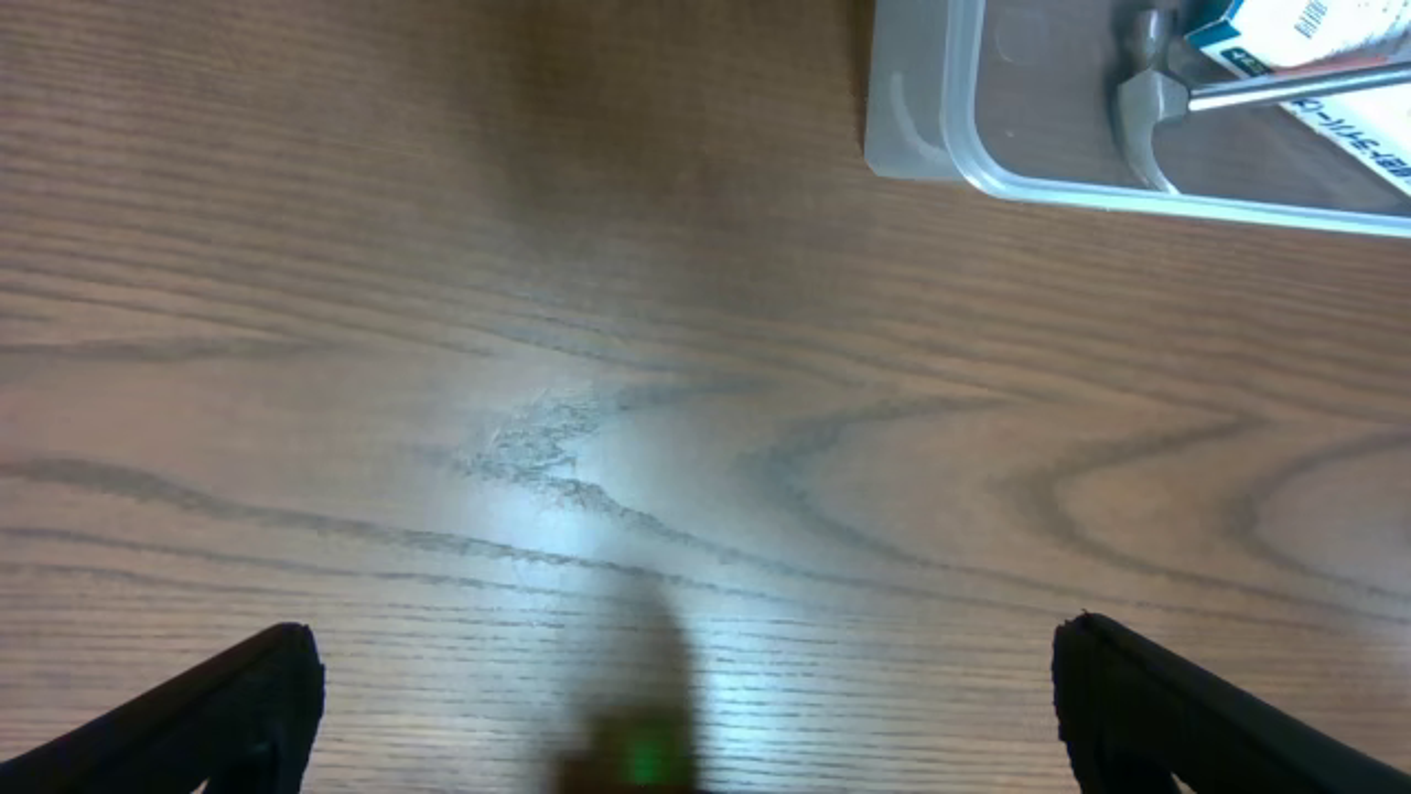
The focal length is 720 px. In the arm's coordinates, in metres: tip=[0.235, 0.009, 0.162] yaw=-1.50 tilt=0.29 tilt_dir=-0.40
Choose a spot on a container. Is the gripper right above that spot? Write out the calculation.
Container: at (997, 69)
Going straight down, the gripper lands at: (646, 395)
Error right in the image ~ 0.125 m
Error up in the image ~ 0.117 m
Image right, in the arm's axes = (cos(yaw), sin(yaw)) = (cos(-1.50), sin(-1.50)) = (0.071, -0.997)
Image up, in the arm's axes = (-sin(yaw), cos(yaw)) = (0.997, 0.071)
Move = error right * image right + error up * image up = 0.125 * (0.071, -0.997) + 0.117 * (0.997, 0.071) = (0.126, -0.116) m
Target = tip + move = (0.235, 0.009) + (0.126, -0.116) = (0.361, -0.107) m
Length of the move = sqrt(0.126**2 + (-0.116)**2) = 0.171 m
Lined up (within 0.02 m)? 0.171 >= 0.02, so no
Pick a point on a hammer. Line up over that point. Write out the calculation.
Hammer: at (1154, 100)
Going straight down, the gripper lands at: (646, 395)
Error right in the image ~ 0.186 m
Error up in the image ~ 0.109 m
Image right, in the arm's axes = (cos(yaw), sin(yaw)) = (cos(-1.50), sin(-1.50)) = (0.071, -0.997)
Image up, in the arm's axes = (-sin(yaw), cos(yaw)) = (0.997, 0.071)
Move = error right * image right + error up * image up = 0.186 * (0.071, -0.997) + 0.109 * (0.997, 0.071) = (0.122, -0.178) m
Target = tip + move = (0.235, 0.009) + (0.122, -0.178) = (0.357, -0.169) m
Length of the move = sqrt(0.122**2 + (-0.178)**2) = 0.216 m
Already lined up (within 0.02 m)? 0.216 >= 0.02, so no
